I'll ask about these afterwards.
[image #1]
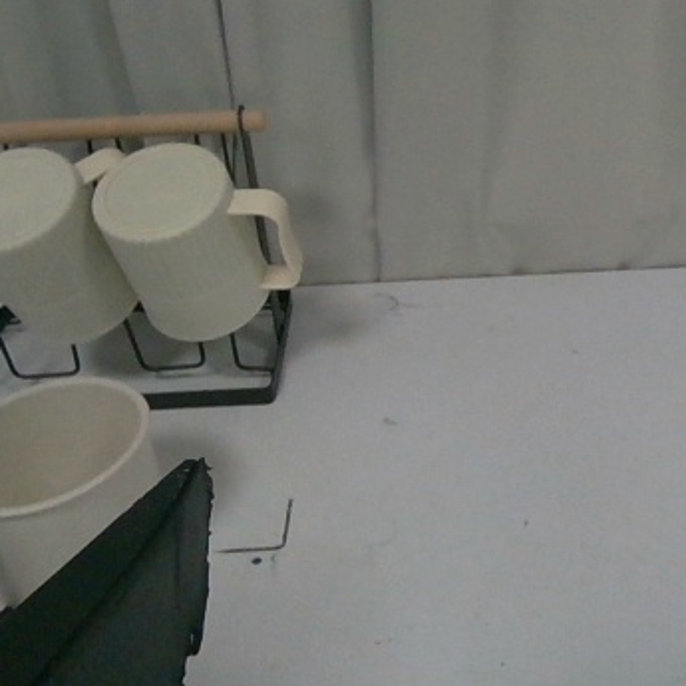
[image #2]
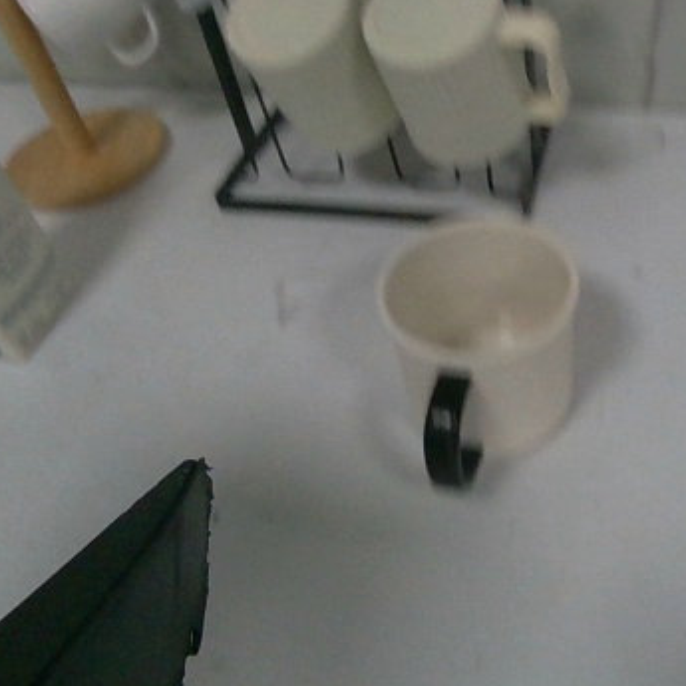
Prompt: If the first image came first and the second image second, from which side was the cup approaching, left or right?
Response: left

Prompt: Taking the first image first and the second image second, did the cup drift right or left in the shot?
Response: right

